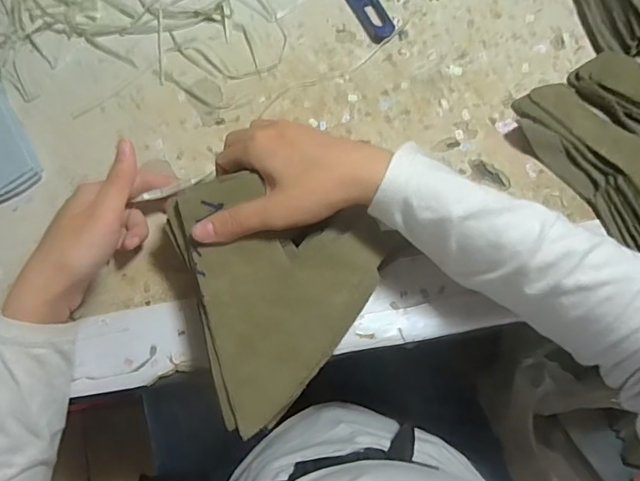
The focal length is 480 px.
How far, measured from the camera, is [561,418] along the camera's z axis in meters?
0.66

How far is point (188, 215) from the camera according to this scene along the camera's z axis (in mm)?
308

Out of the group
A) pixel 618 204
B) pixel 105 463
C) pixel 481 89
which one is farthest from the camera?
pixel 105 463

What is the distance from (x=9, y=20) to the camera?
0.41 m

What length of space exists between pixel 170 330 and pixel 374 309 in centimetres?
15.3

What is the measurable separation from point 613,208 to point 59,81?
449 mm

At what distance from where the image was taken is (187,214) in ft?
1.01

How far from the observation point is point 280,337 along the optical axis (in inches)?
11.59

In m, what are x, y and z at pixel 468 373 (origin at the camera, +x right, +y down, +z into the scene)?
(0.153, 0.143, 0.520)

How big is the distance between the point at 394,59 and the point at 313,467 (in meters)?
0.34

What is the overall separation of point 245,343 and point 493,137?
10.21 inches

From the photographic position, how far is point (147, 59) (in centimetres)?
40.6

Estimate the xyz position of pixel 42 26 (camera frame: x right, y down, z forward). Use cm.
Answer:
(-24.3, -18.6, 40.7)

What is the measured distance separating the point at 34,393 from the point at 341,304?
7.92 inches

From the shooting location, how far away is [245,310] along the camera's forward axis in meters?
0.30

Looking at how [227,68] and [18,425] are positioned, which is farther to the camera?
[227,68]

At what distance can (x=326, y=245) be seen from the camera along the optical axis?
31.6 centimetres

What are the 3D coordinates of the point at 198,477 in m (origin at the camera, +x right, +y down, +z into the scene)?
(-0.130, 0.251, 0.475)

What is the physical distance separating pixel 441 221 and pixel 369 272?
0.189 ft

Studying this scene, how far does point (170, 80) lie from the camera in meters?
0.40

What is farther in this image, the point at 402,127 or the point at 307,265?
the point at 402,127

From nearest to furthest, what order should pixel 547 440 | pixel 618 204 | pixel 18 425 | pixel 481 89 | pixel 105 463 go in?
1. pixel 18 425
2. pixel 618 204
3. pixel 481 89
4. pixel 547 440
5. pixel 105 463

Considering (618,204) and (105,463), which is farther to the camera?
(105,463)
